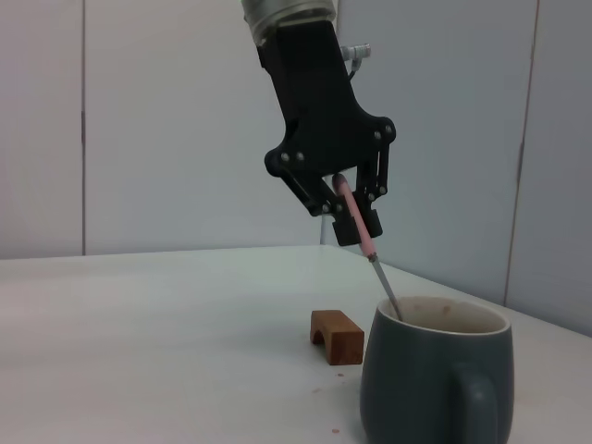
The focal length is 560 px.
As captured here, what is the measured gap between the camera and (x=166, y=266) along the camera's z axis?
0.776 meters

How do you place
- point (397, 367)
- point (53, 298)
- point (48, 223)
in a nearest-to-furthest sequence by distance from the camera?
point (397, 367) → point (53, 298) → point (48, 223)

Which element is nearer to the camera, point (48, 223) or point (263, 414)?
point (263, 414)

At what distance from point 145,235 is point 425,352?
2.151ft

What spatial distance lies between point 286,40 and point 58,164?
0.566 m

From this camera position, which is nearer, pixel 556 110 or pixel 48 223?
pixel 556 110

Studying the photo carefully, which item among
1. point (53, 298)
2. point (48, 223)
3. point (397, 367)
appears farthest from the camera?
point (48, 223)

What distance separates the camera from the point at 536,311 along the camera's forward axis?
656mm

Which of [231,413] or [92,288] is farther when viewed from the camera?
[92,288]

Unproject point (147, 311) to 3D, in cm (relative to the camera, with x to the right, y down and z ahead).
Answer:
(-15.9, 9.1, 57.8)

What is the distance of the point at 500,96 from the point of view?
2.251 feet

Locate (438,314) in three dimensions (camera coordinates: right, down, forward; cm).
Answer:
(8.8, 5.9, 36.2)

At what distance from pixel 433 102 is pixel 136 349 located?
20.43 inches

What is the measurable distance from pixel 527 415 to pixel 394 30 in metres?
0.607

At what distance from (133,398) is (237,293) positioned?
0.278 metres

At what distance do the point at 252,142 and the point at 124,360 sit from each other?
0.530 metres

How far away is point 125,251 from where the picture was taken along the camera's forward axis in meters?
0.865

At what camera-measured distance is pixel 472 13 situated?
0.718 metres

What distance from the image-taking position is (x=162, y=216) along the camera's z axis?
880 mm

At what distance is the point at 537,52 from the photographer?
642mm

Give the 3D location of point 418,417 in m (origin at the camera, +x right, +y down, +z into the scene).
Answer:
(0.062, 0.104, 0.301)

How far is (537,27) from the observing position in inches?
25.27

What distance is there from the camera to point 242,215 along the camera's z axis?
3.078 feet
